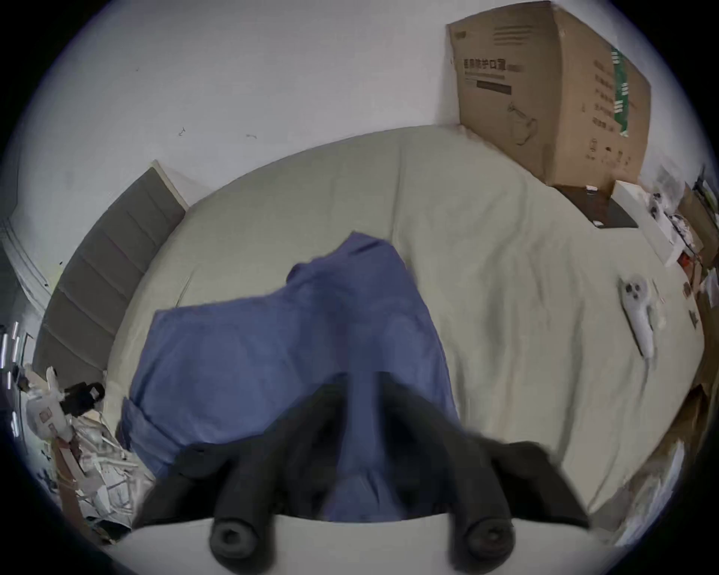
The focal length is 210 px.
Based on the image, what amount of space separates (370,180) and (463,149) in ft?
1.05

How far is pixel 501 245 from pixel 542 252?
0.07m

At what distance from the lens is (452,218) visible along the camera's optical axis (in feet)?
1.05

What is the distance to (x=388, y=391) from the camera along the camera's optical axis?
0.08m

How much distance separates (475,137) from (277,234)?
728mm

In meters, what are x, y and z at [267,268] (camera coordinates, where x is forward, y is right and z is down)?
(0.357, -0.164, -0.034)

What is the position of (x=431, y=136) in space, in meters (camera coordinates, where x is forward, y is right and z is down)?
(0.590, 0.250, -0.524)

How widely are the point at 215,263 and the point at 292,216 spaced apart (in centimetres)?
21.3

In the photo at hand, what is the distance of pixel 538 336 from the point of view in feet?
0.60

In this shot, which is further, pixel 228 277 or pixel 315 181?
pixel 315 181

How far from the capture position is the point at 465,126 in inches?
25.42

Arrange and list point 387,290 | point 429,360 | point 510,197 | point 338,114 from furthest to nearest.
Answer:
1. point 338,114
2. point 510,197
3. point 387,290
4. point 429,360

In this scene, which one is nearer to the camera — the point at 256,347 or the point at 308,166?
the point at 256,347

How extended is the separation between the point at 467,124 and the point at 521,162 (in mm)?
383

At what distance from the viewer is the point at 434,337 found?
0.694 ft

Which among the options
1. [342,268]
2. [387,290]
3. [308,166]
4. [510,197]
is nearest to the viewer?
[387,290]

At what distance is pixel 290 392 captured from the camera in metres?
0.21

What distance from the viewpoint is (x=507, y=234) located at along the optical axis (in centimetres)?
27.5

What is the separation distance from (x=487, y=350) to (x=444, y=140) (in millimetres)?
671

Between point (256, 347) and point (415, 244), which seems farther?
point (415, 244)

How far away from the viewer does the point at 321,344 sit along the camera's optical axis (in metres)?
0.23

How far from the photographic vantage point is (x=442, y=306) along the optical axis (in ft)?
0.78

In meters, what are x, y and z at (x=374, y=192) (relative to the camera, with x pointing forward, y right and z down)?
(0.421, 0.031, -0.203)
